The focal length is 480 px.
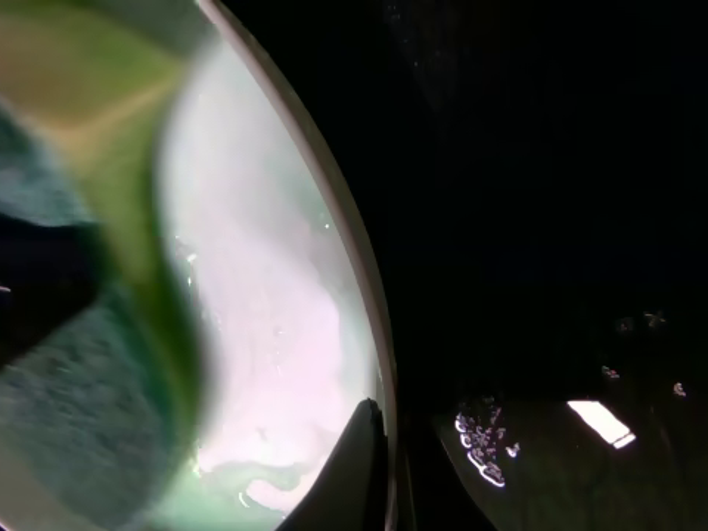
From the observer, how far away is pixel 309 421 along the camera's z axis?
0.116 meters

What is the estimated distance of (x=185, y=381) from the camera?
0.130 meters

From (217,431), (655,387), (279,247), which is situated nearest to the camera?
(655,387)

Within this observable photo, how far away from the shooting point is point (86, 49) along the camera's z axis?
3.94 inches

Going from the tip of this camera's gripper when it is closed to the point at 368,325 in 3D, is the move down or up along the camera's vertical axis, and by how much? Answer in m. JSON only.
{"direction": "up", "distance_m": 0.022}

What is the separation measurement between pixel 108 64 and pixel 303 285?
0.197 feet

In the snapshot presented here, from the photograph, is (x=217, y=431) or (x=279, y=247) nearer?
(x=279, y=247)

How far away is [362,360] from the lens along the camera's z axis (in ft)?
0.335

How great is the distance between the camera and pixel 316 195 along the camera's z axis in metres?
0.093

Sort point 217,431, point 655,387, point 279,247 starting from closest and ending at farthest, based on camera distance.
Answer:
point 655,387 < point 279,247 < point 217,431

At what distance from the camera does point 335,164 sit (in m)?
0.089

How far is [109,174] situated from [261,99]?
0.149ft

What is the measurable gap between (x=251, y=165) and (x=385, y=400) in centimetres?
5.3

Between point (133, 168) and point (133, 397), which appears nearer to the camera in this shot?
point (133, 168)

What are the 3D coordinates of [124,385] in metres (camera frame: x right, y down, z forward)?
(-0.063, 0.033, 0.135)

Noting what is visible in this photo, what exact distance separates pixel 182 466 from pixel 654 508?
12.0cm

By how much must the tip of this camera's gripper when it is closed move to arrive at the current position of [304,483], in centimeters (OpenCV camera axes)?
(-1.8, 2.0, 2.6)

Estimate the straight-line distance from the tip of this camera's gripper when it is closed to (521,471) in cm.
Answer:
3.1

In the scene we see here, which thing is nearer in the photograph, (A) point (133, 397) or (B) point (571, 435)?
(B) point (571, 435)

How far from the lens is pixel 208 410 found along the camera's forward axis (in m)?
0.131

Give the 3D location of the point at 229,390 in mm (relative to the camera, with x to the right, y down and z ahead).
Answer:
(-32, 32, 125)

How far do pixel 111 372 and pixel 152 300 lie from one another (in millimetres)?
29

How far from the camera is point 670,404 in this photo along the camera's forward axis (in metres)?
0.081

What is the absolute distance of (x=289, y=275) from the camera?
0.341 ft

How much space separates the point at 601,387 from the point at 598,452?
0.015 meters

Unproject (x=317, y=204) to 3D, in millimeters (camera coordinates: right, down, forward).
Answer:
(-7, -12, 94)

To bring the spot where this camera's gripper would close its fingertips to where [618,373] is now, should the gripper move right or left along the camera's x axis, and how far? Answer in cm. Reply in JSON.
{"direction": "right", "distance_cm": 4.1}
